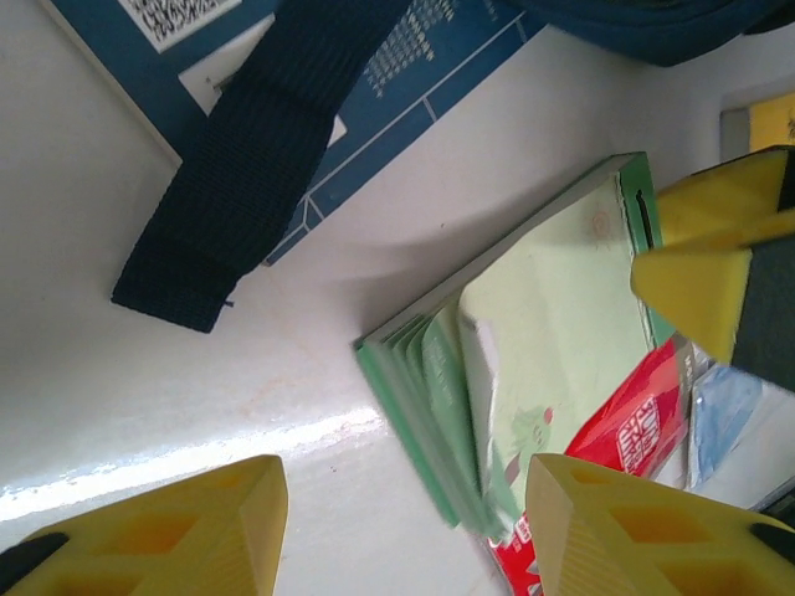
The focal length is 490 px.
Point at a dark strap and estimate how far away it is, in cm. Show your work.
Location: (227, 205)
Opposite edges: (208, 120), (309, 178)
Apparent size = √((309 − 208)² + (178 − 120)²) = 116 px
Physical size ≈ 2.7 cm
Depth = focal length × physical size / apparent size = 490 × 2.7 / 116 = 11.4 cm
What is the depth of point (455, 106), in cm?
16.1
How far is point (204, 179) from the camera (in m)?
0.112
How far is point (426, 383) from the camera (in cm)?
14.5
